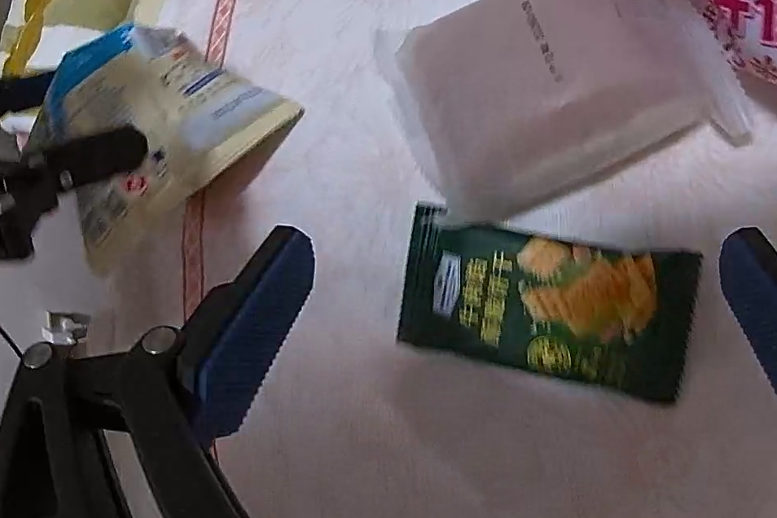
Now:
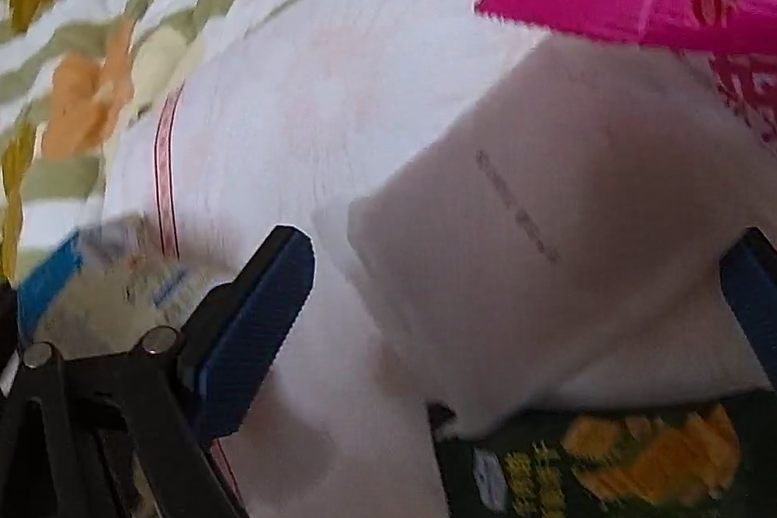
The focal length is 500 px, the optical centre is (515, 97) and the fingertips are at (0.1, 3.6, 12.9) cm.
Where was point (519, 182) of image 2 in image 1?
[548, 26]
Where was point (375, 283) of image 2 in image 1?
[412, 92]
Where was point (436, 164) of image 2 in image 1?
[490, 5]
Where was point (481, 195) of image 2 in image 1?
[518, 32]
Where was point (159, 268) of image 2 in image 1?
[198, 65]
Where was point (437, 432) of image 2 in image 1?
[418, 226]
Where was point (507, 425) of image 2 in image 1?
[479, 231]
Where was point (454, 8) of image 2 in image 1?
out of view
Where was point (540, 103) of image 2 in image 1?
out of view
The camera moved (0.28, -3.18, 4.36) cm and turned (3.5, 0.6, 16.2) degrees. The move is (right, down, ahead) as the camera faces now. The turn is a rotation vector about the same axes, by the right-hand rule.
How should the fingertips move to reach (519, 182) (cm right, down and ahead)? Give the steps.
Same point in image 1: (548, 26)
Lens distortion: small
With the camera's turn undone = (548, 26) rotated by (-3.5, -0.6, -16.2) degrees = (526, 51)
Parallax in y = 51 - 182 = -131 px
Pixels from centre = 51 - 97 = -46 px
Depth = (focal length * move down - pixels from centre * move ahead) / parallax = (500 * (-3.18) - (-46) * 4.36) / (-131) = (-1590 - (-200.56)) / (-131) = -1389.44 / (-131) = 10.6 cm
Right of the camera = (x - centre x) * depth / focal length = (519 - 515) * 10.6 / 500 = 0.1 cm
Down from the camera = (y - centre y) * depth / focal length = (182 - 97) * 10.6 / 500 = 1.8 cm
From the fingertips = (right, down, depth) - fingertips = (0.1, 1.8, 10.6) - (0.1, 3.6, 12.9) = (0.0, -1.8, -2.3) cm
Between the fingers? no
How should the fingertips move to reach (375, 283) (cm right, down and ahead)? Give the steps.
Same point in image 1: (412, 92)
Lens distortion: too large to triangulate
Estimated depth ~ 12.1 cm
Right of the camera ~ -3.6 cm
Down from the camera ~ 4.9 cm
From the fingertips = (right, down, depth) - fingertips = (-3.6, 4.9, 12.1) - (0.1, 3.6, 12.9) = (-3.7, 1.3, -0.8) cm
Between the fingers? maybe
